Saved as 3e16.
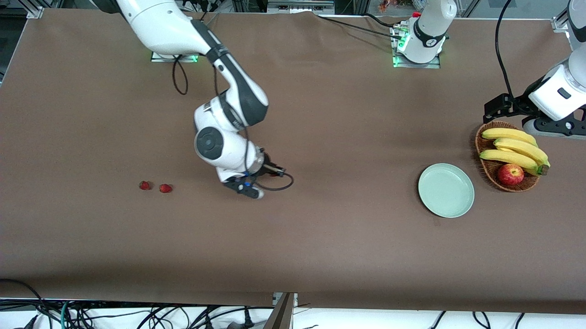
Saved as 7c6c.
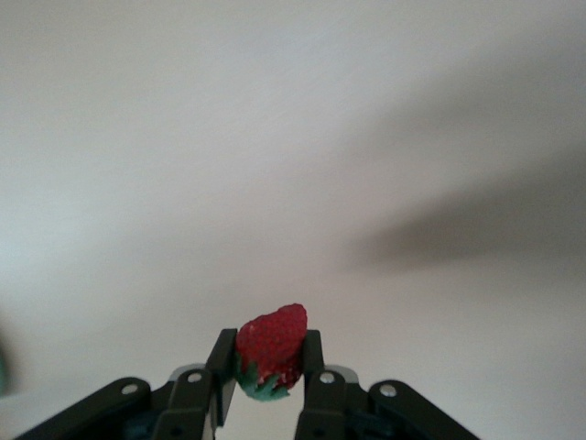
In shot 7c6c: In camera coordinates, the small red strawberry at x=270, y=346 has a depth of 13.2 cm.
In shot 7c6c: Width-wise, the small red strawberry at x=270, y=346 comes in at 2.5 cm.
